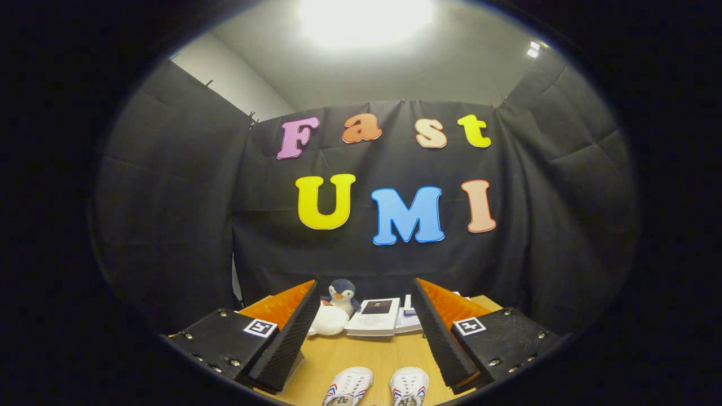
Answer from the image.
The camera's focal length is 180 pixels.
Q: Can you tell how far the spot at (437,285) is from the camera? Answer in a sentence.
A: The spot at (437,285) lies at roughly 808 mm from the camera.
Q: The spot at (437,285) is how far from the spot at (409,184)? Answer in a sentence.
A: The distance from the spot at (409,184) to the spot at (437,285) is 601 mm.
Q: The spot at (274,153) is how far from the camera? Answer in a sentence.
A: The range from the camera to the spot at (274,153) is 1037 mm.
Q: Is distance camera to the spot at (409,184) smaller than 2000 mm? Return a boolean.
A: True
